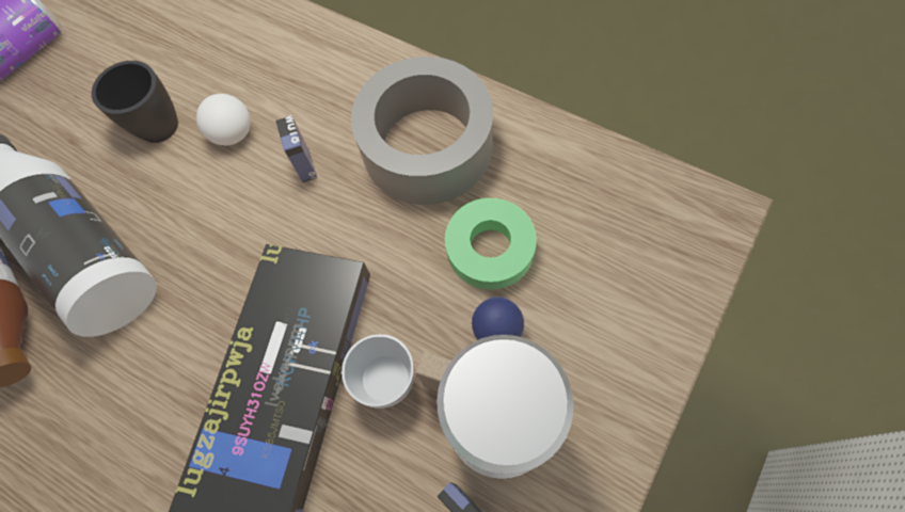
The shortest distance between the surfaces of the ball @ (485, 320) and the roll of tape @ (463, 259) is 1.3 centimetres.
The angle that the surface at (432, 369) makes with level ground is 0 degrees.
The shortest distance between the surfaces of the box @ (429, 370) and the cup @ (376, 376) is 0.5 centimetres.
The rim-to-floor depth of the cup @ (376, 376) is 3.4 centimetres.
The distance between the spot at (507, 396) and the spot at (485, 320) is 9.8 centimetres.
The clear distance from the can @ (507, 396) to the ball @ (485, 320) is 1.2 centimetres.
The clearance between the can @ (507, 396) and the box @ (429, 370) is 0.5 centimetres.
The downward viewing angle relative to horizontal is 68 degrees.
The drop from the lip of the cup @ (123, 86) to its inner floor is 5.4 centimetres.
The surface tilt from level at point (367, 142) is 0 degrees.
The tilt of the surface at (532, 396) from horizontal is 0 degrees.
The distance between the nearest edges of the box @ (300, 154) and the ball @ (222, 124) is 4.1 centimetres.
